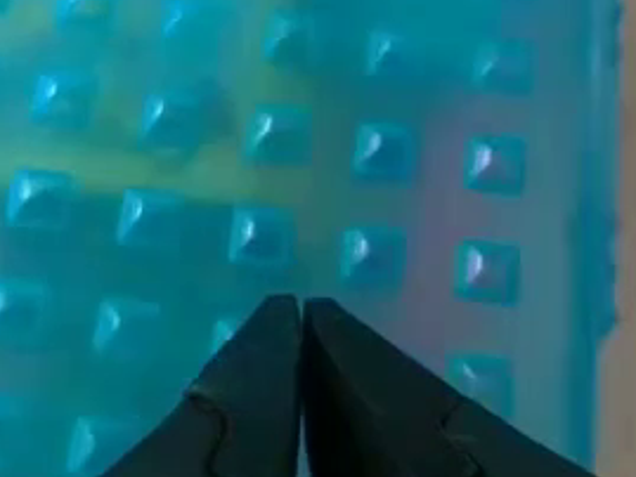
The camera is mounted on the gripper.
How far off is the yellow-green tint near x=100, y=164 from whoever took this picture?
0.158 metres
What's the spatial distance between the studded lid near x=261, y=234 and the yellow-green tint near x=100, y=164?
0.037 metres
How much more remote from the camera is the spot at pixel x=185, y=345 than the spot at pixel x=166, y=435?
0.084 metres
